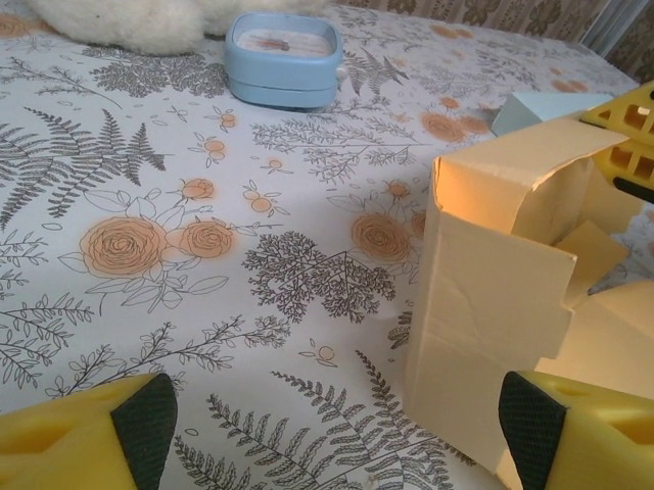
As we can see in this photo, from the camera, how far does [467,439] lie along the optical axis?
0.535 ft

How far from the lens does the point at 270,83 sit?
29.5 centimetres

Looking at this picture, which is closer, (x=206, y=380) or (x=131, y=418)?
(x=131, y=418)

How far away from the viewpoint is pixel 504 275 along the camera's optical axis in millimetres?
122

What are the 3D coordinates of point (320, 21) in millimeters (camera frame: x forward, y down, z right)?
(339, -192, -9)

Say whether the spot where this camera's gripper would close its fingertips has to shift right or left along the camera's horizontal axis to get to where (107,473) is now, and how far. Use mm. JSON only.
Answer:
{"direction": "left", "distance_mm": 40}

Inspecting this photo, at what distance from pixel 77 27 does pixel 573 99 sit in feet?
1.441

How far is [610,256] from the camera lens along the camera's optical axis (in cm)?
29.0

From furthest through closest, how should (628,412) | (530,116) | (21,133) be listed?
(530,116)
(21,133)
(628,412)

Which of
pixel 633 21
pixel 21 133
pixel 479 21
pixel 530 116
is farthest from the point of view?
pixel 633 21

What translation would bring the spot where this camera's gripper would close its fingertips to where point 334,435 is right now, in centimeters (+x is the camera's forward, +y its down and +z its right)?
(7.6, 4.7, 0.0)

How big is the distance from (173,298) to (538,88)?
20.42 inches

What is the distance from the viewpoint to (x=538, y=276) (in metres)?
0.116

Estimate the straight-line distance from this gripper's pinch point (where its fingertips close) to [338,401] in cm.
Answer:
9.3

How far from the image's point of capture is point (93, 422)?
0.068 meters

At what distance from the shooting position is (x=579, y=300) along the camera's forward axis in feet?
0.858

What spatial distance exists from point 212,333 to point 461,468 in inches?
5.01

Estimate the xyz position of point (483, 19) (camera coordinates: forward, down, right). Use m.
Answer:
(0.648, -0.371, 0.252)

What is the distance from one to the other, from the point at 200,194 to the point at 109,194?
4.9cm

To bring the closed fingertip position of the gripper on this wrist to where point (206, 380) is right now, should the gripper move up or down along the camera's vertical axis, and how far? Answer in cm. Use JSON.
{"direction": "down", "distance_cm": 2.4}

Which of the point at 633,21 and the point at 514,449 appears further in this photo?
the point at 633,21

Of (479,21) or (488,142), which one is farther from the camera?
(479,21)

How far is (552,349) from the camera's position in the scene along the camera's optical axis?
122mm

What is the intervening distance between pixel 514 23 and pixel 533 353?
72.9 cm

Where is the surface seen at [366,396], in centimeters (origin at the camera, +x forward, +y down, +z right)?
(18.5, 7.0, 1.7)

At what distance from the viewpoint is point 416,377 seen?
164 millimetres

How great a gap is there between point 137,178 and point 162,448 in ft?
0.612
